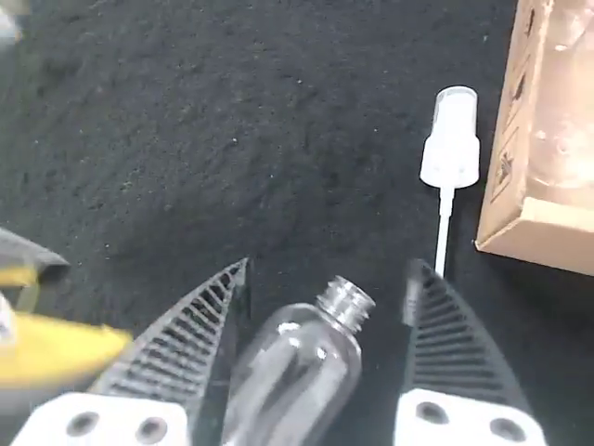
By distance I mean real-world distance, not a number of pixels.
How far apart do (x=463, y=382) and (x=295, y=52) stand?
19.2 centimetres

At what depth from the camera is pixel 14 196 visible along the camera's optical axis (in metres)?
0.234

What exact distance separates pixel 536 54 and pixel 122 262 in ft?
0.654

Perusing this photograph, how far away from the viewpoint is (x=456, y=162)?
183mm

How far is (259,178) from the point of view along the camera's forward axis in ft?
0.691

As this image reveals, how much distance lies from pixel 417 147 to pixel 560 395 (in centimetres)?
11.8

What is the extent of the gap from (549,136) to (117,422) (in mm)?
204

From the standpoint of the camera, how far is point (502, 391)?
0.082 metres

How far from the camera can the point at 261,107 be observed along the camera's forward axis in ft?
0.732

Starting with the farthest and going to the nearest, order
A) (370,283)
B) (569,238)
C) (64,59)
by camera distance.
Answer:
(64,59), (370,283), (569,238)

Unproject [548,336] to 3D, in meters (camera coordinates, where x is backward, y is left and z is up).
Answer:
(-0.168, -0.102, -0.047)

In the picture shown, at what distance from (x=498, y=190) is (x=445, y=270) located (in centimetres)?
4.1

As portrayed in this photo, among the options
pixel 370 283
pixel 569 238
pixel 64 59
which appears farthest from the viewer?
pixel 64 59

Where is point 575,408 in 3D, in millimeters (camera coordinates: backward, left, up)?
(-160, -109, -73)

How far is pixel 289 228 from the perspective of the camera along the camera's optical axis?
0.657ft

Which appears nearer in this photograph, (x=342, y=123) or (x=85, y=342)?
(x=85, y=342)

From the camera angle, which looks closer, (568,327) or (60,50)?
(568,327)

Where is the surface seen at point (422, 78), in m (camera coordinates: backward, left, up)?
(-0.212, -0.066, 0.070)

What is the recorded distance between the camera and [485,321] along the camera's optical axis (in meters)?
0.174

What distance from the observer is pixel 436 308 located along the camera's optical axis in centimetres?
10.9

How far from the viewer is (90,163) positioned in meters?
0.231

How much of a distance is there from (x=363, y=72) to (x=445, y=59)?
4.1cm

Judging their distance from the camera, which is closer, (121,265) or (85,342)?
(85,342)
